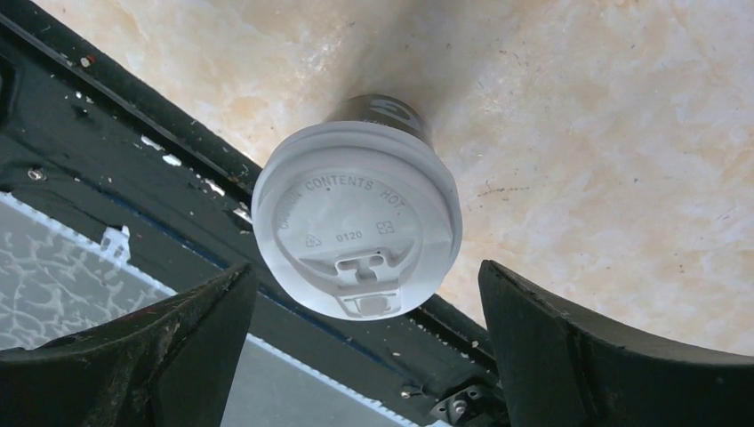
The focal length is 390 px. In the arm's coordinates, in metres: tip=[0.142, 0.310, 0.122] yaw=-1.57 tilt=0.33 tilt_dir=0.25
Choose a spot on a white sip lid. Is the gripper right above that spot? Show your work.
White sip lid: pixel (356, 208)
Going straight down, the gripper lands at: (369, 255)
Gap right in the image ≈ -0.004 m
Gap up in the image ≈ 0.022 m
Image right, in the arm's axes = (cos(yaw), sin(yaw)) = (cos(-1.57), sin(-1.57)) = (0.001, -1.000)
Image up, in the arm's axes = (-sin(yaw), cos(yaw)) = (1.000, 0.001)
Move = gap right × image right + gap up × image up = -0.004 × (0.001, -1.000) + 0.022 × (1.000, 0.001) = (0.022, 0.004) m
Goal = tip + move = (0.142, 0.310) + (0.022, 0.004) = (0.164, 0.314) m
Distance to move = √(0.022² + 0.004²) = 0.022 m
Lined up (within 0.02 m)? 0.022 ≥ 0.02, so no
